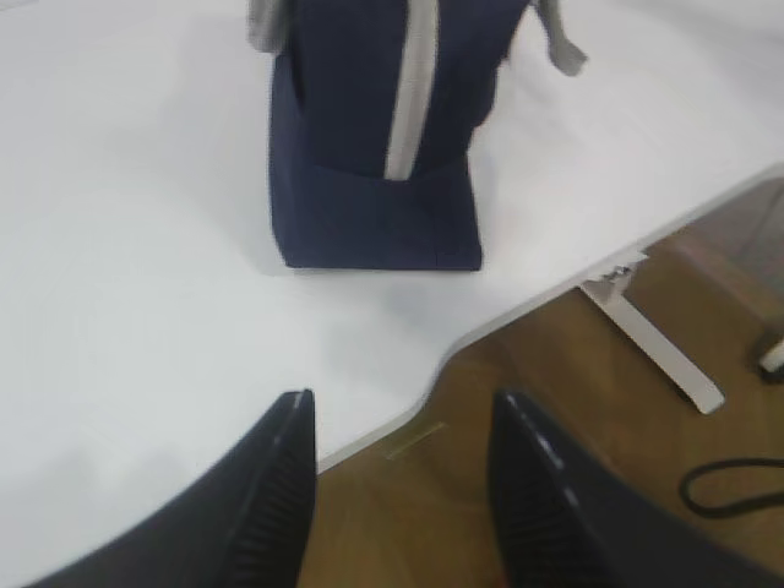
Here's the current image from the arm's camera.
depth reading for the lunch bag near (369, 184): 32.8 cm
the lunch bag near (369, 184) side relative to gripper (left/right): left
